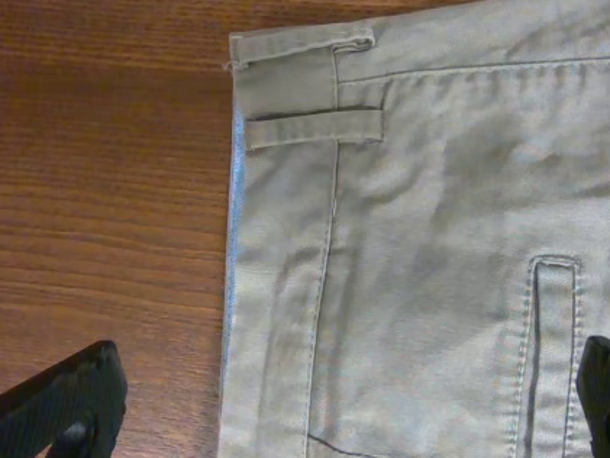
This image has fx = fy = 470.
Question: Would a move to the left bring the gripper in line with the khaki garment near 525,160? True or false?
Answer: false

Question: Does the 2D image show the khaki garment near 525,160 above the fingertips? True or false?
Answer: true

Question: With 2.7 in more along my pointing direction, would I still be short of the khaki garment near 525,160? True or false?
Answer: true

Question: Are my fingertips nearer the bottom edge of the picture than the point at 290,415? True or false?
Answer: false

